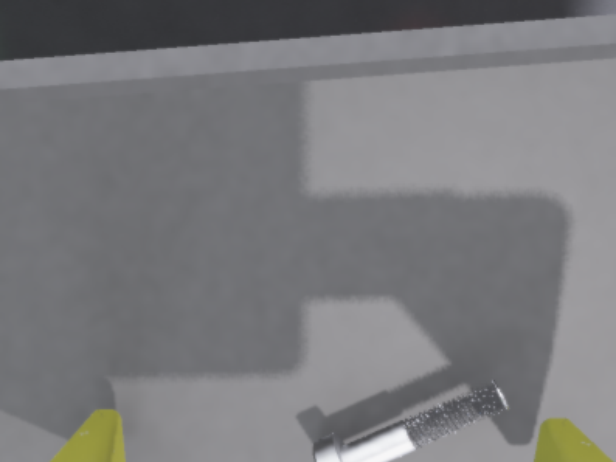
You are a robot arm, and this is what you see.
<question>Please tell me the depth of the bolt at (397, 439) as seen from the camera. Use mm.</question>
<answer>143</answer>
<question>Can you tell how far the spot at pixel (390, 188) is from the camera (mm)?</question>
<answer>132</answer>
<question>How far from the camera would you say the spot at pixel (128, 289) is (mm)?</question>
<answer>136</answer>
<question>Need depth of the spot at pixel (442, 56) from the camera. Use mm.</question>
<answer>125</answer>
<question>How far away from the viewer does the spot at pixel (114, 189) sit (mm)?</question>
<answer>128</answer>
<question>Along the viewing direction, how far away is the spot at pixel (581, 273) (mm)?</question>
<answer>141</answer>
